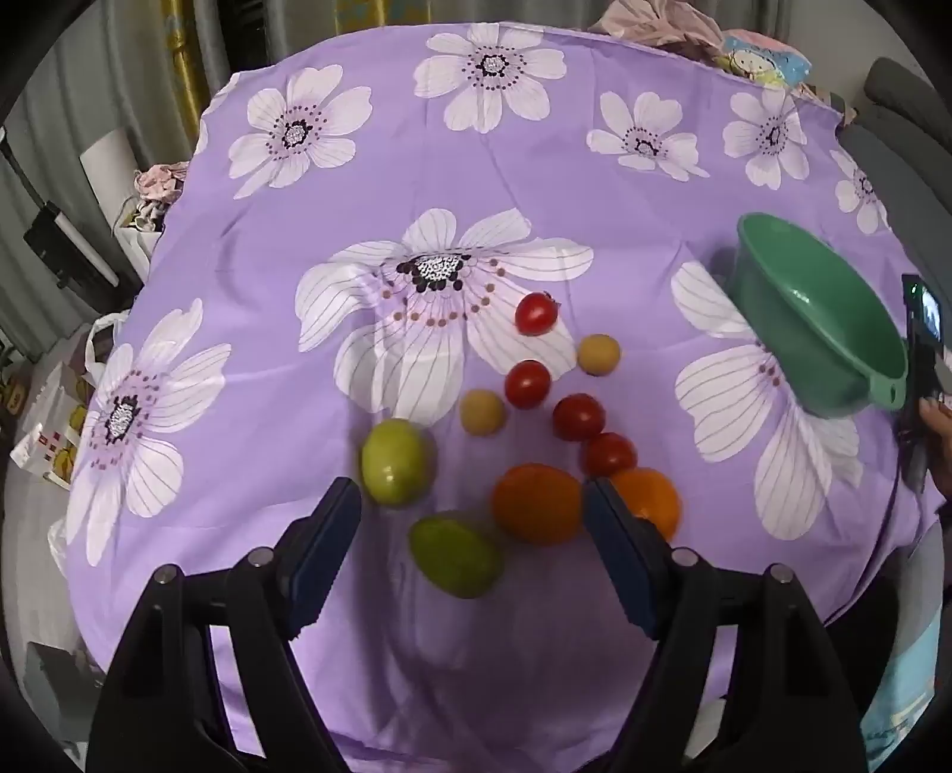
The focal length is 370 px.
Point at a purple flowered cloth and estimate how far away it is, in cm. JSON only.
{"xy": [381, 189], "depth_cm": 38.0}
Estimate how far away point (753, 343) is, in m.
0.204
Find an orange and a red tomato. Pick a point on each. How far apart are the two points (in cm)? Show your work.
Orange: pixel (536, 500), depth ≈ 15.0 cm
Red tomato: pixel (527, 382), depth ≈ 20.7 cm
Difference across the image ≈ 5.1 cm
Depth difference = 20.7 - 15.0 = 5.7 cm
Distance = sqrt(difference across the image^2 + depth difference^2) = sqrt(5.1^2 + 5.7^2) = 7.6 cm
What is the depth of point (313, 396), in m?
0.199
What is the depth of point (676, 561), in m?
0.069
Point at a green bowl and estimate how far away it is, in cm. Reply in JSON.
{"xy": [781, 299], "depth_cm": 17.2}
